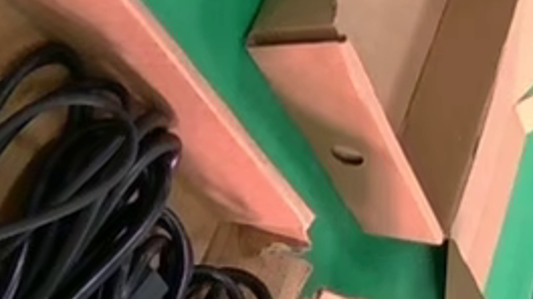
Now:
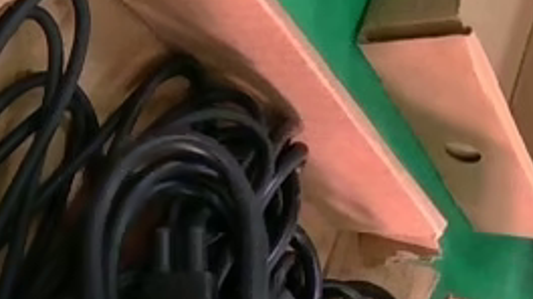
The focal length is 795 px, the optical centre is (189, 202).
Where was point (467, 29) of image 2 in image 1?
[342, 37]
